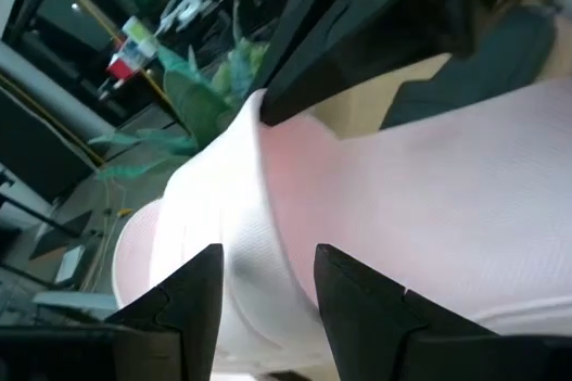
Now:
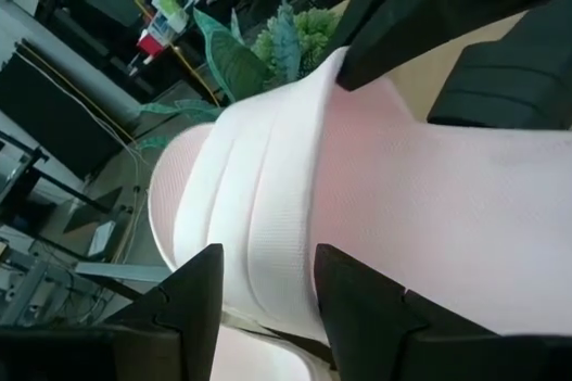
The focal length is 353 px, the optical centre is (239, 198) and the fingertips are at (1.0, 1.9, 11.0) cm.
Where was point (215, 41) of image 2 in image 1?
[169, 79]
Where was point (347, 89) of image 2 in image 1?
[270, 125]
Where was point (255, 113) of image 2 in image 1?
[204, 156]
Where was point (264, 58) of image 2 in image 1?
[222, 90]
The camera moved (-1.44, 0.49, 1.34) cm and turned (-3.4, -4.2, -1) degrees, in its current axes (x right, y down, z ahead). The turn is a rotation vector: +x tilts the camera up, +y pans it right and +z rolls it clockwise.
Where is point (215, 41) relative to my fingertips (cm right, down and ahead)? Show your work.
Match in image 1: (169, 79)
Lens distortion: small
Corrected for the turn = (169, 79) rotated by (3.4, 4.2, 1) degrees = (197, 56)
Parallax in x = 197 - 215 = -18 px
Pixels from centre = 197 - 239 = -42 px
Depth = (focal length * move right - pixels from centre * move ahead) / parallax = (353 * (-1.44) - (-42) * 1.34) / (-18) = (-508.32 - (-56.28)) / (-18) = -452.04 / (-18) = 25.1 cm
Right of the camera = (x - centre x) * depth / focal length = (215 - 239) * 25.1 / 353 = -1.7 cm
Down from the camera = (y - centre y) * depth / focal length = (41 - 198) * 25.1 / 353 = -11.2 cm
Offset = (right, down, depth) - fingertips = (-1.7, -11.2, 25.1) - (1.0, 1.9, 11.0) = (-2.7, -13.1, 14.1) cm
Is that point where the fingertips would close? no
